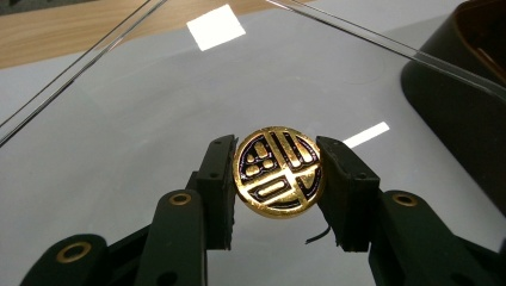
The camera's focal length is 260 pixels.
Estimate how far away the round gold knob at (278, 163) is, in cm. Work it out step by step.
Actual span ≈ 3.4 cm
Edge pixels: (278, 126), (278, 217)
Span in the image = 217 − 126 = 91 px
Depth = focal length × actual span ÷ span in the image = 260 × 3.4 ÷ 91 = 9.7 cm
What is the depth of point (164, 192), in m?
0.168
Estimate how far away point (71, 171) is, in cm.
16.7
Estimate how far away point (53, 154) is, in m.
0.171
